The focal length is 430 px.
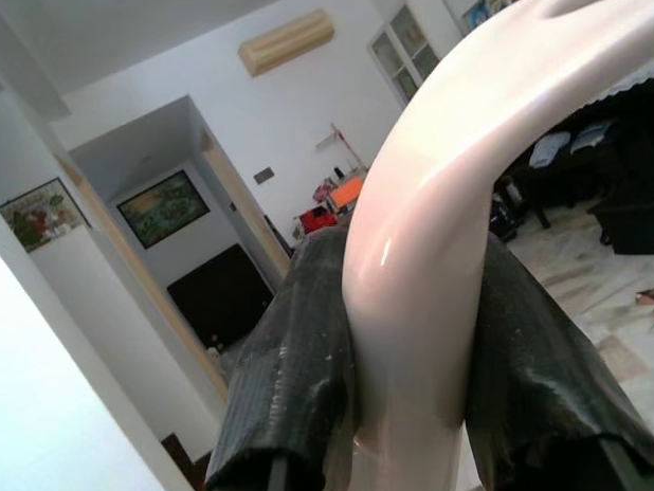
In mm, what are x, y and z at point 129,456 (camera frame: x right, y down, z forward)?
(-408, 436, 867)

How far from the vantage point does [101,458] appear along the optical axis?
2.800ft

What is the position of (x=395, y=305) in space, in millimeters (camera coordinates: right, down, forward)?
(10, 8, 59)

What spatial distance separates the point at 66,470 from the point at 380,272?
40.89 inches

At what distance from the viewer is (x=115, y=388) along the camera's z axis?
3.018ft

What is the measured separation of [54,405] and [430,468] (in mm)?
976

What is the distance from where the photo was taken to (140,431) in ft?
2.982

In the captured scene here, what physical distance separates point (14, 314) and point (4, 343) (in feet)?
0.183

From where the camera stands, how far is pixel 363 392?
67 mm

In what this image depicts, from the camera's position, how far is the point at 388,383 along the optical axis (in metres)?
0.065

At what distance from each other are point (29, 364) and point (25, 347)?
0.111 ft

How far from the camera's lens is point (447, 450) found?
0.075 meters

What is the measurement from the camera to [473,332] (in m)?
0.065

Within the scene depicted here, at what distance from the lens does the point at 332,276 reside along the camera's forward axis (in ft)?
0.222

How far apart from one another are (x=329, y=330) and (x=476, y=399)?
0.091 ft

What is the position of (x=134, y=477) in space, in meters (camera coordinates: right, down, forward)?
(-0.397, 0.481, 0.869)

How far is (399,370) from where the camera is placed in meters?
0.063
